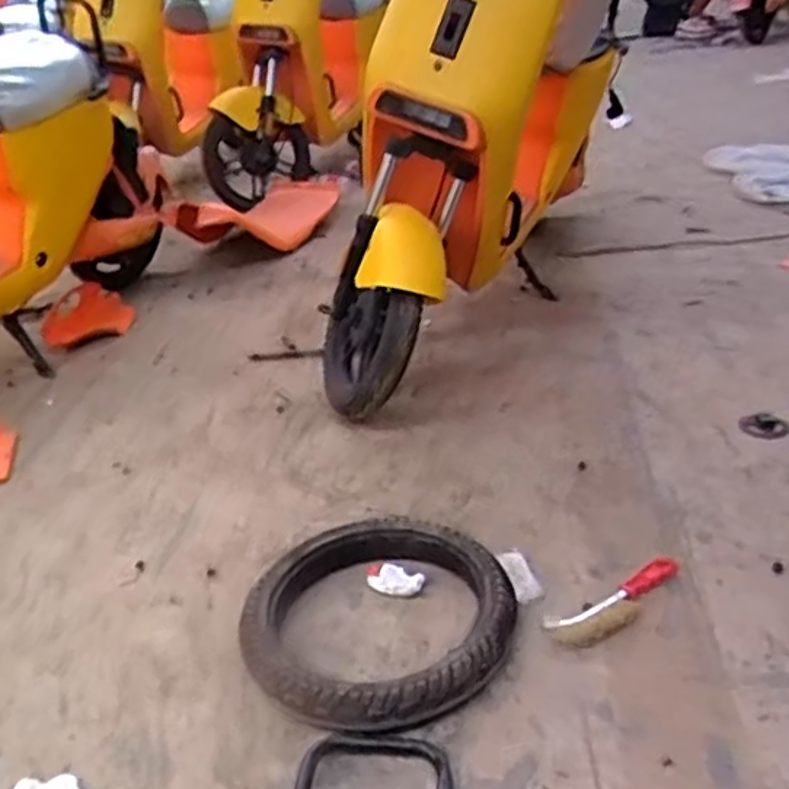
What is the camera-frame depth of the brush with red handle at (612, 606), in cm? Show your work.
Edges: (551, 637), (679, 565)
Physical size across the line of sight ≈ 19.8 cm
Apparent size = √((679 − 551)² + (637 − 565)²) = 147 px
Focal length ≈ 840 px
Depth = focal length × physical size / apparent size = 840 × 19.8 / 147 = 113.1 cm
